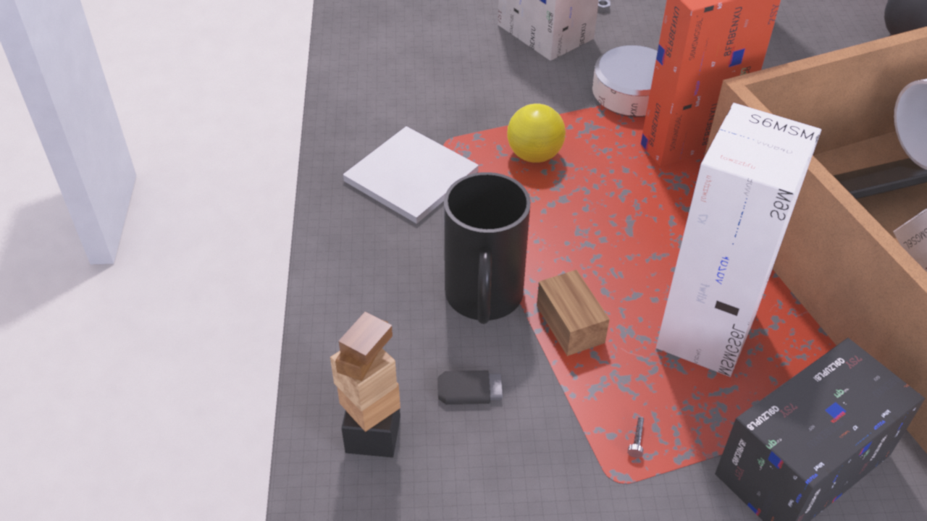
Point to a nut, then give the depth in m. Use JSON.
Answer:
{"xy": [603, 6], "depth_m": 1.147}

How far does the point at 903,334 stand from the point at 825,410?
10.6cm

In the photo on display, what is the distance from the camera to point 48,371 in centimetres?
176.3

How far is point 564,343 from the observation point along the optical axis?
2.651ft

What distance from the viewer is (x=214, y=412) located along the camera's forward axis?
170.7cm

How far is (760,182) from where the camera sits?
654 millimetres

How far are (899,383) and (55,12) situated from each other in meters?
1.482

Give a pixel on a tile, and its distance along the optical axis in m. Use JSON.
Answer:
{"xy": [409, 174], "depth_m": 0.947}

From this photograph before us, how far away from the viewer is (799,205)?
815 mm

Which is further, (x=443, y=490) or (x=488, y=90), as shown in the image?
(x=488, y=90)

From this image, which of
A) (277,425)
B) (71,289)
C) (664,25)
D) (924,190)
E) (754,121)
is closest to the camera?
(754,121)

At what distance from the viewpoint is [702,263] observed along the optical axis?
728 mm

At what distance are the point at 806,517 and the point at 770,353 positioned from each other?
0.527 ft

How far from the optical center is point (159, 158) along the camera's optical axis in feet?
7.063

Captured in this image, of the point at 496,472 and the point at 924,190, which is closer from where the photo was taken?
the point at 496,472

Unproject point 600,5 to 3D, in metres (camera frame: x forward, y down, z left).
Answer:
(1.148, -0.298, -0.159)

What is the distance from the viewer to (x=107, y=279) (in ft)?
6.276

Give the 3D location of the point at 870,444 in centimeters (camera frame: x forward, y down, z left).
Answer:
(67.3, 12.6, -27.8)

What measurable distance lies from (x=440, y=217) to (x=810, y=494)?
1.367 ft
